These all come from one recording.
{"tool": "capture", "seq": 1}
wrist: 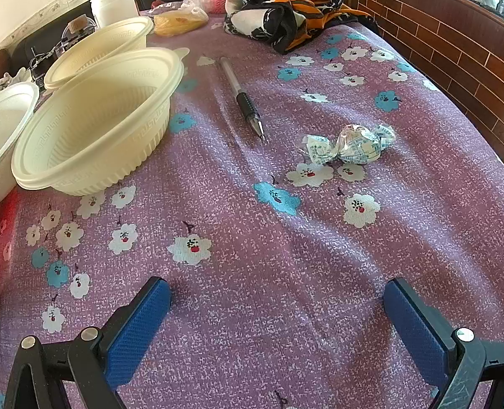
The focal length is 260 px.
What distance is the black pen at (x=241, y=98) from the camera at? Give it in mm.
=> Along the camera's viewing axis, the black pen at (x=241, y=98) is 183 mm out.
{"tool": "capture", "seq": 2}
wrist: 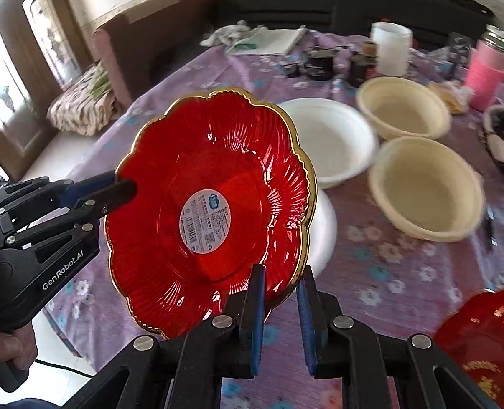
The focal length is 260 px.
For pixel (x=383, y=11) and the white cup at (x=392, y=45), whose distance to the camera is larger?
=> When pixel (x=383, y=11) and the white cup at (x=392, y=45) are compared by camera distance, the farther is pixel (x=383, y=11).
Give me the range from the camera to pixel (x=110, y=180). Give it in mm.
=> The distance between the lens and pixel (x=110, y=180) is 181 mm.
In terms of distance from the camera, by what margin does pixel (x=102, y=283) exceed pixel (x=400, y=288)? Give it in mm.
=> The camera's distance to pixel (x=102, y=283) is greater than its distance to pixel (x=400, y=288) by 60 mm.
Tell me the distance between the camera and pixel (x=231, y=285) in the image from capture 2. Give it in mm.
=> In camera coordinates, pixel (x=231, y=285) in the image from capture 2 has a depth of 147 mm.
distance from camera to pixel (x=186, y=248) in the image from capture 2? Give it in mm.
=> Seen from the camera, pixel (x=186, y=248) in the image from capture 2 lies at a depth of 168 mm.
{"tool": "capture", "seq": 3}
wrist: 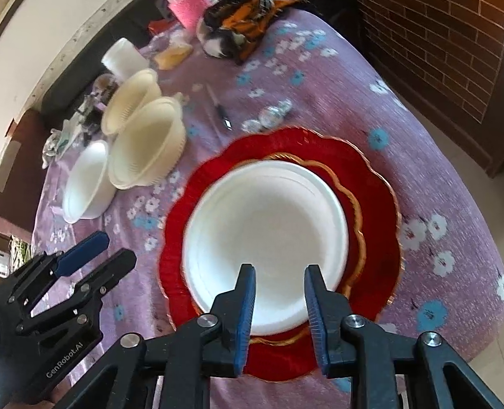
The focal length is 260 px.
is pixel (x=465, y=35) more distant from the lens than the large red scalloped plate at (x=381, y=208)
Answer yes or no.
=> yes
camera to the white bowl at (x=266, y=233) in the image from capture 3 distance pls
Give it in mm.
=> In camera coordinates, the white bowl at (x=266, y=233) in the image from capture 3 has a depth of 227 mm.
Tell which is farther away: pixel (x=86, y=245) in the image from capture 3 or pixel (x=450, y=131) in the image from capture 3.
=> Looking at pixel (x=86, y=245) in the image from capture 3 and pixel (x=450, y=131) in the image from capture 3, the one further back is pixel (x=450, y=131) in the image from capture 3.
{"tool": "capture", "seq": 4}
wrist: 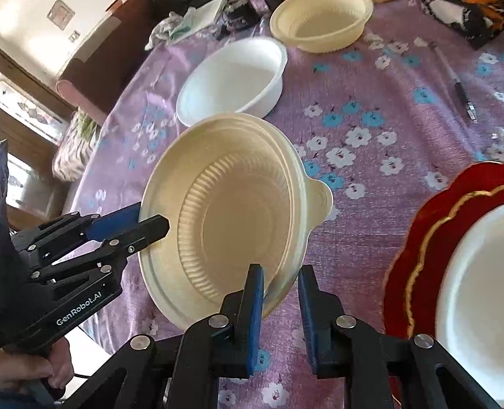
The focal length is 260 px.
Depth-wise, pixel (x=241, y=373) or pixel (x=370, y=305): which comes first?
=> In the depth comparison of pixel (x=241, y=373) and pixel (x=370, y=305), the closer one is pixel (x=241, y=373).
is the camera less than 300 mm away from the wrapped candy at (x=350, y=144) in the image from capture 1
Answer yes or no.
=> yes
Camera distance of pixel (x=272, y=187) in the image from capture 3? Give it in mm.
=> Seen from the camera, pixel (x=272, y=187) in the image from capture 3 lies at a depth of 215 mm.
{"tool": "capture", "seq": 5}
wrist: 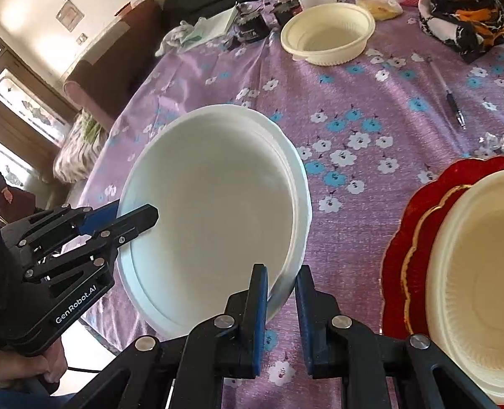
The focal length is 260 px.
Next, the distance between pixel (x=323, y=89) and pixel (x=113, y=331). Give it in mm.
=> In the real scene, pixel (x=323, y=89) and pixel (x=113, y=331) are separated by 445 mm, point to point.
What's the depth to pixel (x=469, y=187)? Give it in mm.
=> The photo places pixel (x=469, y=187) at a depth of 151 mm.
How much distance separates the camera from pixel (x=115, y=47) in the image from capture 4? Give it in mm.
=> From where the picture was taken, pixel (x=115, y=47) in the image from capture 4 is about 1241 mm away.
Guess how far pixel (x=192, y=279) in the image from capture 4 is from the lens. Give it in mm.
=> The depth of pixel (x=192, y=279) in the image from capture 4 is 187 mm.
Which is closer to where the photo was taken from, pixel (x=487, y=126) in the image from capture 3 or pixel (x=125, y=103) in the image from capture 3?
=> From the camera's viewpoint, the closer of pixel (x=487, y=126) in the image from capture 3 and pixel (x=125, y=103) in the image from capture 3 is pixel (x=125, y=103) in the image from capture 3.
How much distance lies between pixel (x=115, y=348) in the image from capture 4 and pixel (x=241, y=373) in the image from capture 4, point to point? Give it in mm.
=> The segment joining pixel (x=115, y=348) in the image from capture 4 and pixel (x=241, y=373) in the image from capture 4 has a length of 311 mm.
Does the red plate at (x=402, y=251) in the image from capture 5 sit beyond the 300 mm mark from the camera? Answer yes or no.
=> no
